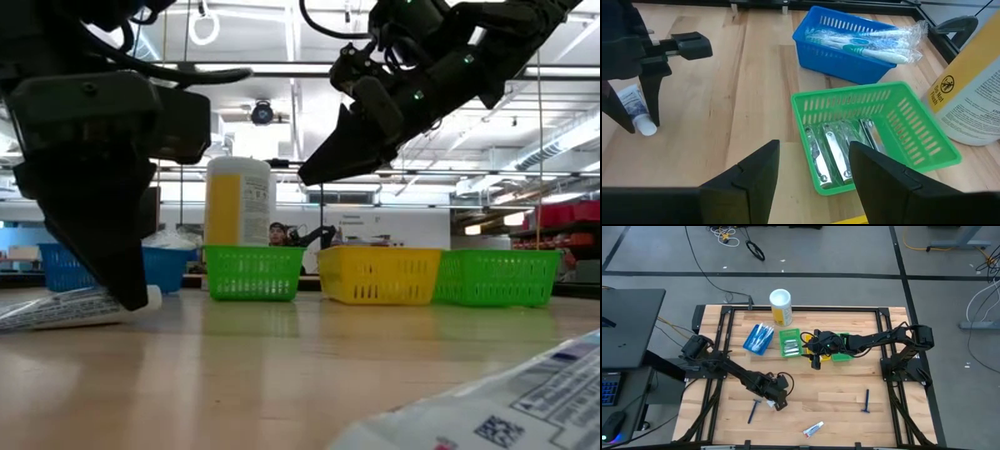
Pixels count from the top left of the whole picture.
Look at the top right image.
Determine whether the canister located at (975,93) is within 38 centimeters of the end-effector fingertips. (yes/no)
yes
